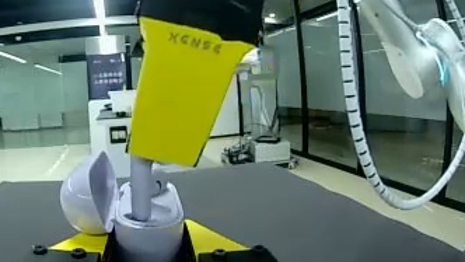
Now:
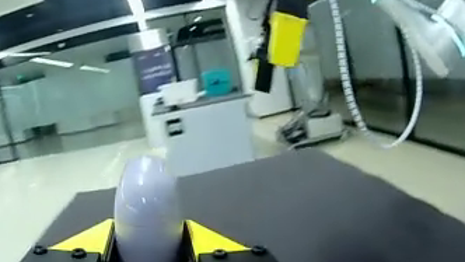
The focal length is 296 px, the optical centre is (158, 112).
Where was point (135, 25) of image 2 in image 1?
[95, 29]
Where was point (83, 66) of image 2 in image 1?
[36, 64]
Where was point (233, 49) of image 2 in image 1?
hidden
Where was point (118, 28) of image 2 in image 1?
[78, 29]
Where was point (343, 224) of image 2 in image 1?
[313, 239]
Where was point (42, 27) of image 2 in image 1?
[3, 16]
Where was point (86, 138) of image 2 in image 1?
[29, 137]
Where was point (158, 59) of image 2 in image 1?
[112, 66]
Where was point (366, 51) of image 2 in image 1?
[320, 84]
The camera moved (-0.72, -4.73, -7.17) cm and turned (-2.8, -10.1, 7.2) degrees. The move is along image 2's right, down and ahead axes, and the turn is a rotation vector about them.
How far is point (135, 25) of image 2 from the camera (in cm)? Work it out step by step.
Same point in image 1: (95, 29)
Lens distortion: small
With the camera's turn undone = (95, 29) rotated by (2.8, 10.1, -7.2) degrees = (137, 21)
Parallax in y = 21 - 25 = -4 px, too small to triangulate
Depth by eye: about 512.3 cm
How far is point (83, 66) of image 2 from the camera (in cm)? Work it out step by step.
Same point in image 1: (36, 64)
Lens distortion: too large to triangulate
Depth by eye: about 512.6 cm
